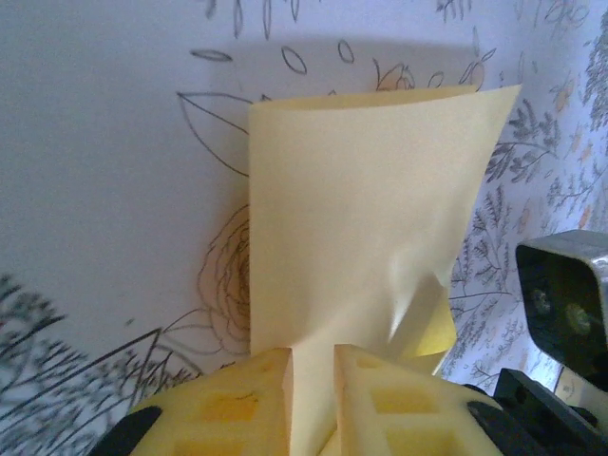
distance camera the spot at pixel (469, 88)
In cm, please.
12.5 cm.
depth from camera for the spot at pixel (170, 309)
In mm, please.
75 mm.
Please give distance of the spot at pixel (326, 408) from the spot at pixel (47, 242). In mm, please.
97 mm.
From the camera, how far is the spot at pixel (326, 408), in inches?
4.8 in.
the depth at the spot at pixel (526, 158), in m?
0.175 m.
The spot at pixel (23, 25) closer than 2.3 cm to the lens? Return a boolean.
False
